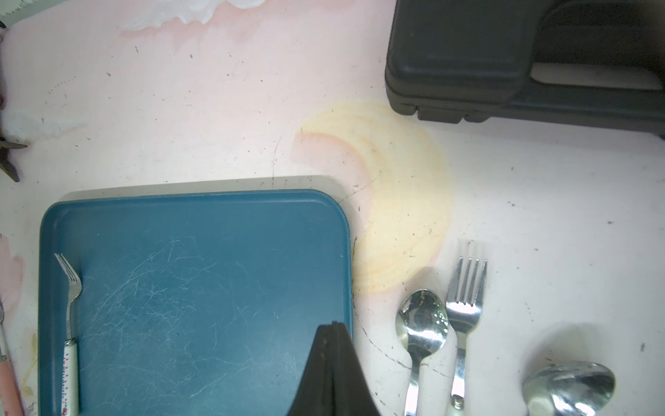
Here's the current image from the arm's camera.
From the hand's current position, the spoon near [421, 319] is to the right.
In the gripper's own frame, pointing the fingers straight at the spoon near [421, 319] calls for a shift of 6.2 cm right and 5.0 cm down.
